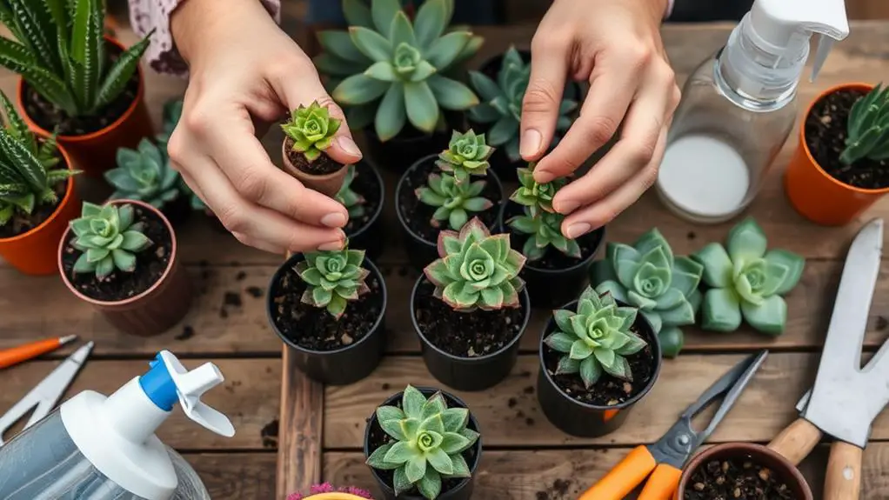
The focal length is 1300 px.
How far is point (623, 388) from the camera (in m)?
0.763
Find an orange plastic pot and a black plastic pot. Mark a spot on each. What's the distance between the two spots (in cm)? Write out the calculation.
Orange plastic pot: pixel (819, 183), depth ~ 82.8 cm
Black plastic pot: pixel (587, 412), depth ~ 76.2 cm
Gap across the image ~ 20.7 cm
Depth gap = 82.8 - 76.2 = 6.6 cm
Total distance = sqrt(gap across the image**2 + depth gap**2) = sqrt(20.7**2 + 6.6**2) = 21.7 cm
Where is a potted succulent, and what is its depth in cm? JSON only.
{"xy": [471, 308], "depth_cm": 75.6}
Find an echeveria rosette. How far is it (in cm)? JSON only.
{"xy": [652, 284], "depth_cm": 79.3}
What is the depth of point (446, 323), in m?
0.783
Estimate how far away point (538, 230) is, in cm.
77.3
